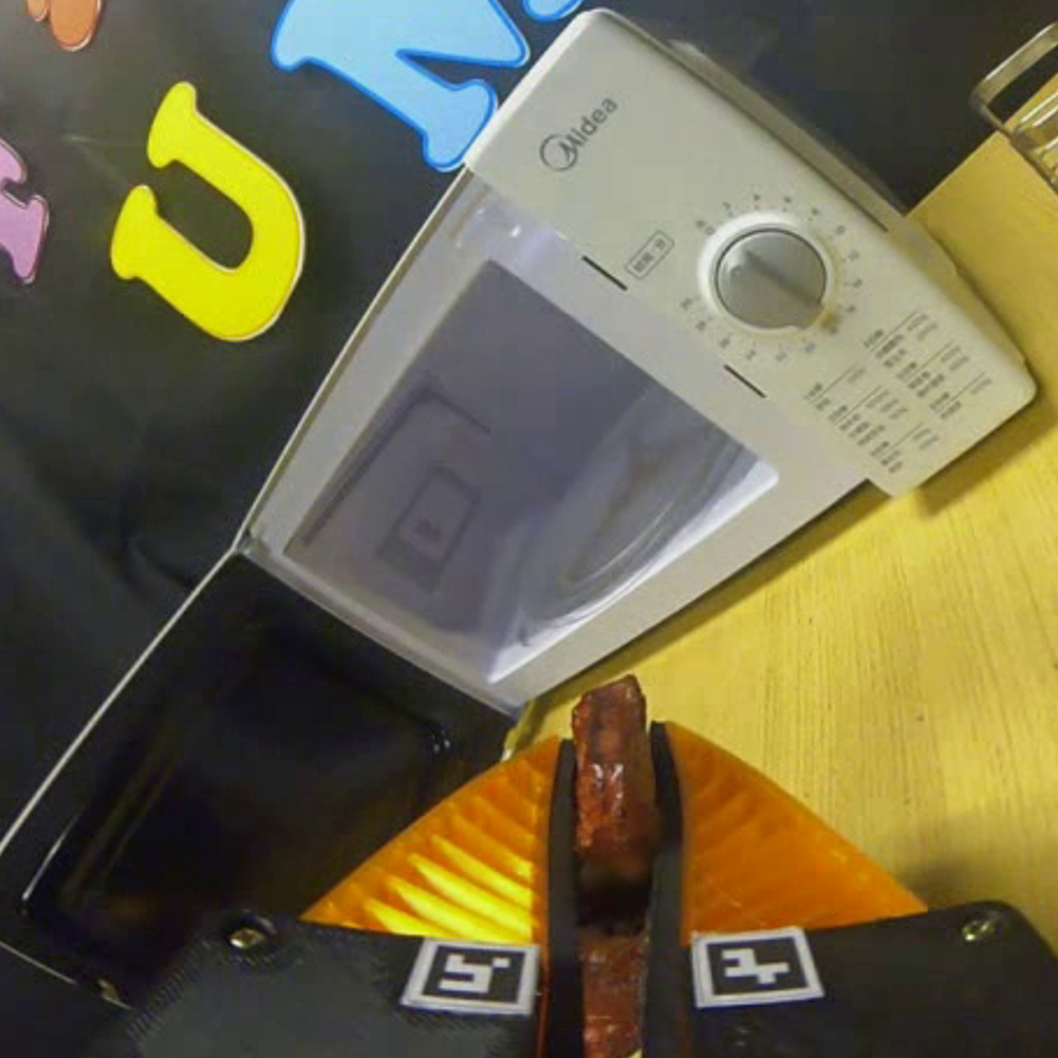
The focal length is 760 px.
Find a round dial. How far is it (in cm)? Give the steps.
Pixel: (773, 270)
Endpoints: (710, 277), (828, 277)
Span in pixels = 828 - 710 = 118 px
Physical span ≈ 4.0 cm
Distance from the camera = focal length * physical span / span in pixels = 760 * 4.0 / 118 = 25.8 cm
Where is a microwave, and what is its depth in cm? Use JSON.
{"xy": [670, 345], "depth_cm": 28.1}
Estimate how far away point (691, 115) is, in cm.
22.0
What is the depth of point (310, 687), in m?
0.425
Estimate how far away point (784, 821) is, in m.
0.101
